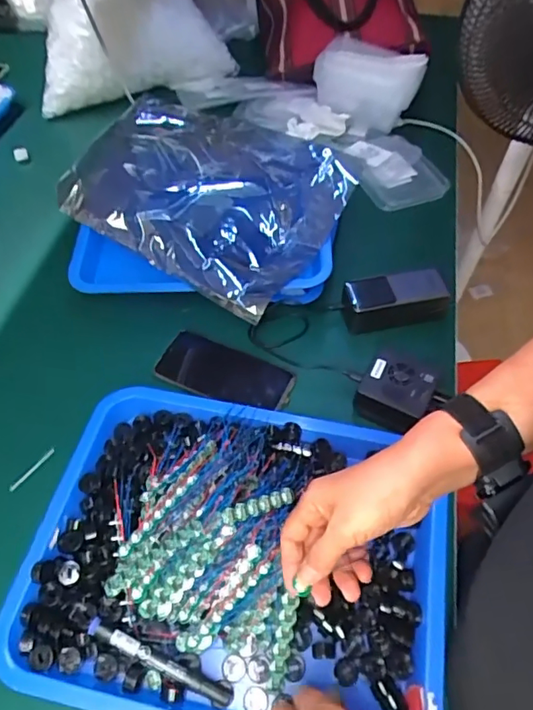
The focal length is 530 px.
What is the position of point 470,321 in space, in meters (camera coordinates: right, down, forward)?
(0.631, -0.103, 1.624)

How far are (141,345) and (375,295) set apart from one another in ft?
1.002

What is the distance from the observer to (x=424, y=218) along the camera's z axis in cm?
81.8

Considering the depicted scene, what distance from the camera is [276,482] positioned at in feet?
1.747

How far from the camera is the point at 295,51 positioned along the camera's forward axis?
2.727 ft

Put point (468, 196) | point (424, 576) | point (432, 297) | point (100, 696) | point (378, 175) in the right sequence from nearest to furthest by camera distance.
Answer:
1. point (100, 696)
2. point (424, 576)
3. point (432, 297)
4. point (378, 175)
5. point (468, 196)

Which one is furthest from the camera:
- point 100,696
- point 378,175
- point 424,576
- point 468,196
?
point 468,196

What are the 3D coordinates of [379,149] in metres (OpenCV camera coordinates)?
(0.186, -0.339, 0.866)

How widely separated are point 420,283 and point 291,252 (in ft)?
0.553

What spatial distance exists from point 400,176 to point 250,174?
0.931 ft

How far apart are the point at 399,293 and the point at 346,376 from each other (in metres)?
0.131

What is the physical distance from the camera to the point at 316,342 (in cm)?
69.0

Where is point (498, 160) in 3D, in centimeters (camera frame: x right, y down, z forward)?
(40.8, -34.2, 92.6)

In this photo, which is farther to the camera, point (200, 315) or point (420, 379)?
point (200, 315)

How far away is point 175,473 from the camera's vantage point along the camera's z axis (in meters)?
0.505

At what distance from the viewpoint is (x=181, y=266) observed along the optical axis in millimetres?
641

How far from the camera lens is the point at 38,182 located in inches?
32.03

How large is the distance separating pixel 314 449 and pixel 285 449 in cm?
3.2

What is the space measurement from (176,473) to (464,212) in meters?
0.771

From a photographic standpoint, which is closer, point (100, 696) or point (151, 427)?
point (100, 696)

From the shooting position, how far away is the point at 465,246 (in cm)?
103.9

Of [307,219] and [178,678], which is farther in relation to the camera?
[307,219]

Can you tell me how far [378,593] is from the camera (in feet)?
1.574
